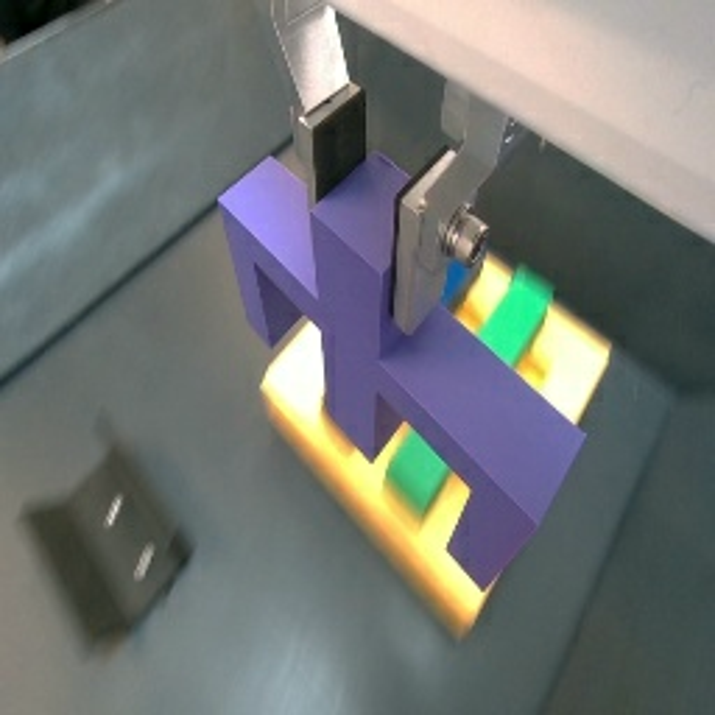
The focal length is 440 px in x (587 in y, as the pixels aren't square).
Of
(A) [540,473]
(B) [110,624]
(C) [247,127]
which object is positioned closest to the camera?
(A) [540,473]

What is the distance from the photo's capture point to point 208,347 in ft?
1.58

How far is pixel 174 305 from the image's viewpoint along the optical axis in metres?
0.51

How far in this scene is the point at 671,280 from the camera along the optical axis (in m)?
0.40

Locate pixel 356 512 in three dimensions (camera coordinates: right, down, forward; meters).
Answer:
(0.006, 0.102, 0.383)

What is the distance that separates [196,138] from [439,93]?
0.31 m

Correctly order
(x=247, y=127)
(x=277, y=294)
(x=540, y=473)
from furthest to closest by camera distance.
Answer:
(x=247, y=127), (x=277, y=294), (x=540, y=473)

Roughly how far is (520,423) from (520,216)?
390 millimetres

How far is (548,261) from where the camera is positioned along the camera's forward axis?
0.48 meters

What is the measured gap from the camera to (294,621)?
1.187 feet

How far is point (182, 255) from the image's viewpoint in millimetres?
542

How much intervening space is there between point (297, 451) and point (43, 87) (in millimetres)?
418

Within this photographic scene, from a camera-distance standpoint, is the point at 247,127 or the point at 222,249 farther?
the point at 247,127

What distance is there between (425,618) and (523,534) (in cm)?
25.0

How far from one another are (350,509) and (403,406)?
250 millimetres

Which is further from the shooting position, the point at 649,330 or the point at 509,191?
the point at 509,191

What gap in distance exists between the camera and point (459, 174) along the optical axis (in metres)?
0.11

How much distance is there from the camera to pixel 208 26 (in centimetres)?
57.4

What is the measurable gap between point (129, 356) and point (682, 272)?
21.92 inches

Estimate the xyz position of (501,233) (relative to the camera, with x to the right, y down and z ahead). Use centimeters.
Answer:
(17.9, -11.0, 51.3)

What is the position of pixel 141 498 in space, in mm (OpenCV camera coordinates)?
(-173, 88, 360)

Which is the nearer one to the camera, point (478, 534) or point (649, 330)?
point (478, 534)

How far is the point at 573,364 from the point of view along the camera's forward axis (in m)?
0.40
